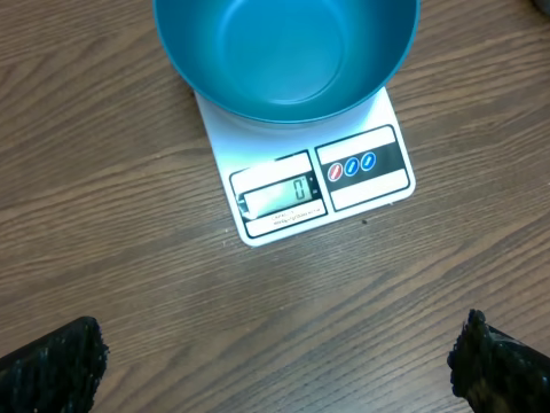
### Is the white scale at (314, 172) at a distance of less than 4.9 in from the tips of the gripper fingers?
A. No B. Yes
A

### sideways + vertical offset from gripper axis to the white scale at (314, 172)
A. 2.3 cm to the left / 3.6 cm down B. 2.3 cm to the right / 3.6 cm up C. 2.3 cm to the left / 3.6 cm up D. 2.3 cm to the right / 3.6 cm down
D

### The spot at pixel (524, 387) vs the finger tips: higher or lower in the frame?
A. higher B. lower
B

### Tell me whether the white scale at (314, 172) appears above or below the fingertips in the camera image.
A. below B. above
B

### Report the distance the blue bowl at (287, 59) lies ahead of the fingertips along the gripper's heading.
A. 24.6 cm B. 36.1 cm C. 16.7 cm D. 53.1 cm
A

